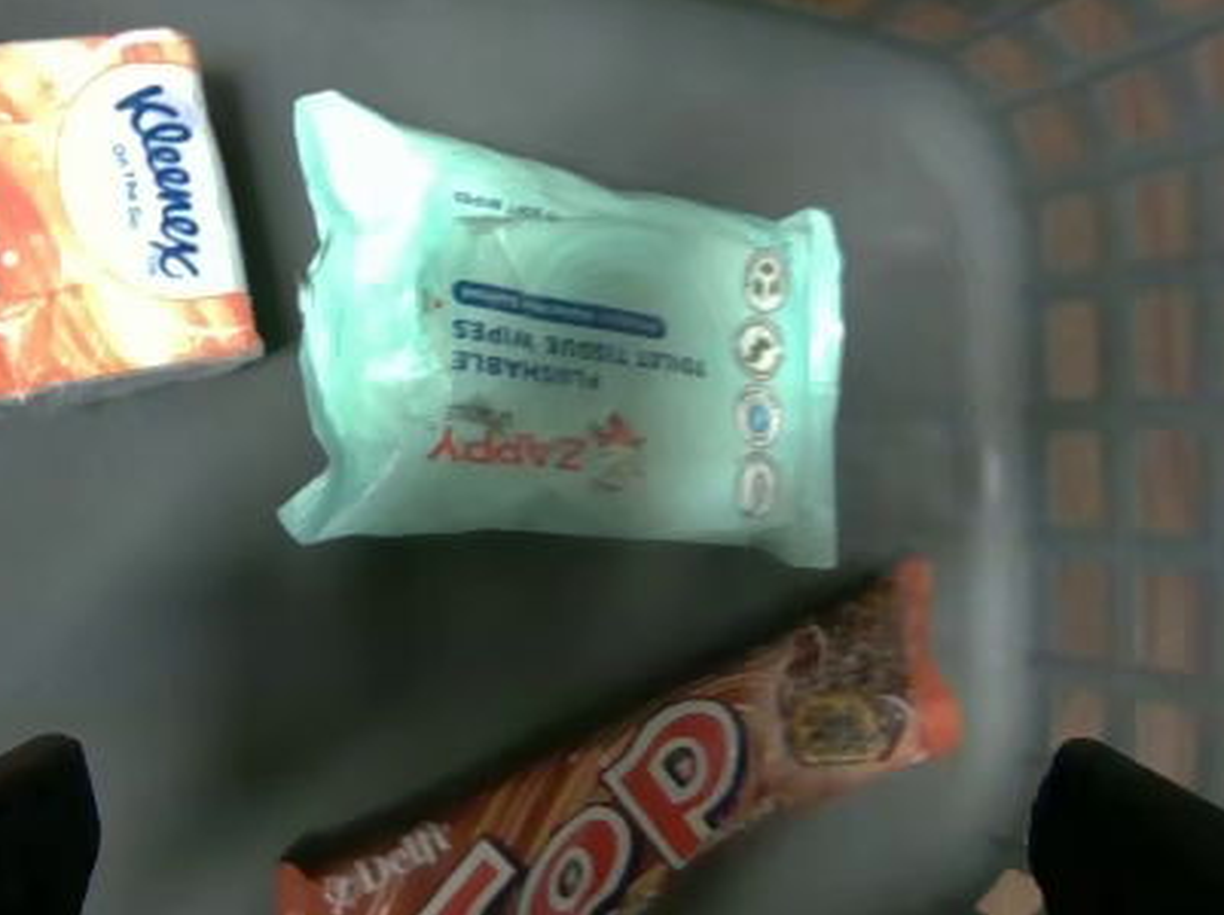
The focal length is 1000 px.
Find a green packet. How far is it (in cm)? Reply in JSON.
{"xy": [572, 352], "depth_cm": 19.9}
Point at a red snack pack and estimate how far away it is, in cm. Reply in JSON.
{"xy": [477, 901], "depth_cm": 18.9}
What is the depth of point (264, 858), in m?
0.189
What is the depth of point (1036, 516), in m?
0.279
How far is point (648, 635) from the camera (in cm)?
23.0
